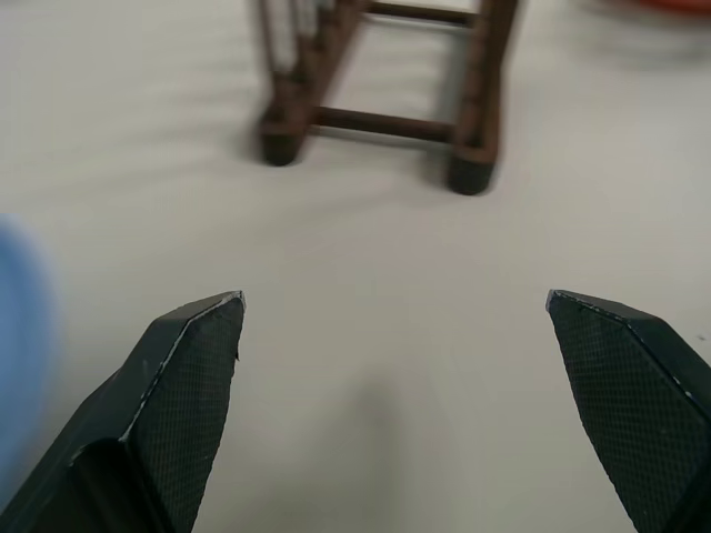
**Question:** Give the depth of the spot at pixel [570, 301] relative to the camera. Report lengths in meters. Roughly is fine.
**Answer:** 0.09 metres

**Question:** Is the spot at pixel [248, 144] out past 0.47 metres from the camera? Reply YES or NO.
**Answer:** NO

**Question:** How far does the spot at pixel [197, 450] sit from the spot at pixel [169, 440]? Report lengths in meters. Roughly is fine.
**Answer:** 0.01 metres

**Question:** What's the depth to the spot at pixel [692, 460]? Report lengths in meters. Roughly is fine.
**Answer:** 0.06 metres

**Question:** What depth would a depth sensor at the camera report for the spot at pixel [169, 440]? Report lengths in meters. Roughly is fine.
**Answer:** 0.06 metres

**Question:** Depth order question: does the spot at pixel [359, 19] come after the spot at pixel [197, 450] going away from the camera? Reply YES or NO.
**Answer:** YES

